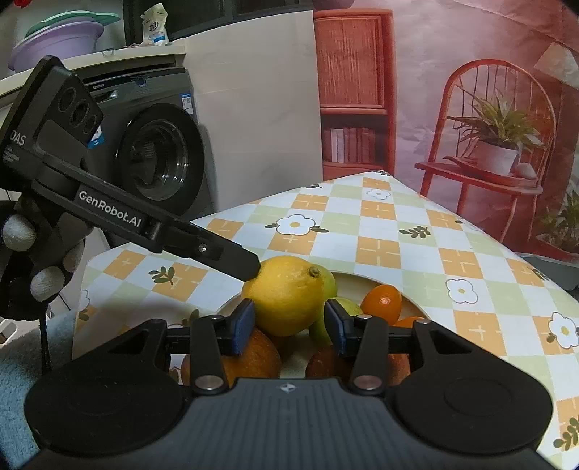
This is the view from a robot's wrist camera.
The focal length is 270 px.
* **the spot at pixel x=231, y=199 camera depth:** 53.3 inches
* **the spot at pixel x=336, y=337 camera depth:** 4.2 inches
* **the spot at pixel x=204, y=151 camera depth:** 44.5 inches
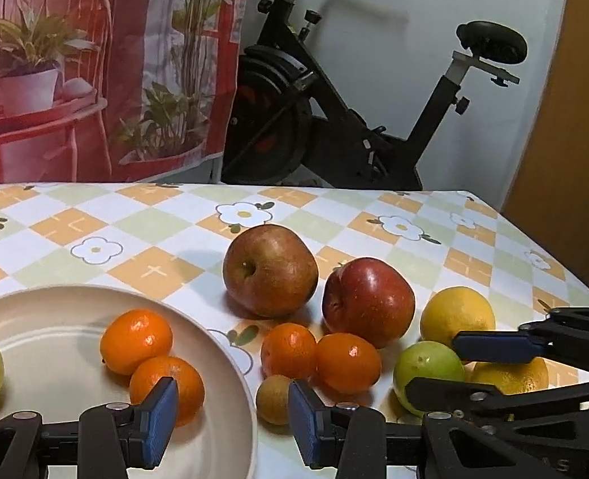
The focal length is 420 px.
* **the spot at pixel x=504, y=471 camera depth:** 2.6 inches
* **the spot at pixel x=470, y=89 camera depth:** 51.2 inches
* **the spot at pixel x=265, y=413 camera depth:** 8.3 inches
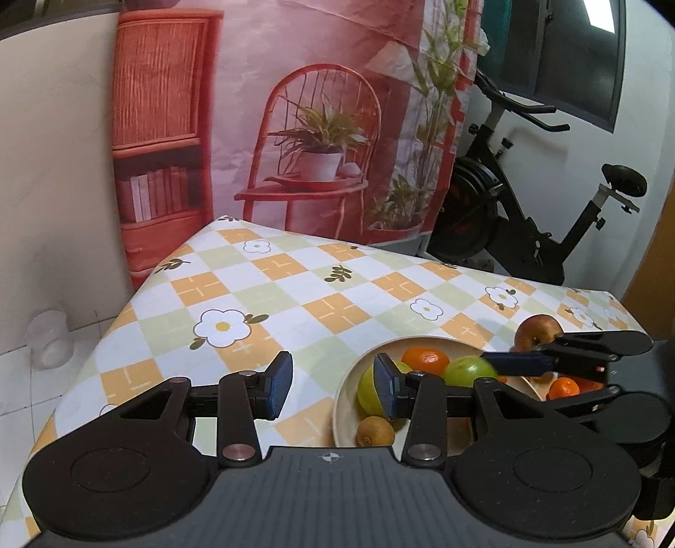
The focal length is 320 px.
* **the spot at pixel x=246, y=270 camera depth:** 15.1 inches
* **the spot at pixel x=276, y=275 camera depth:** 15.1 inches
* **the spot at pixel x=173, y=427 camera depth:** 2.6 inches
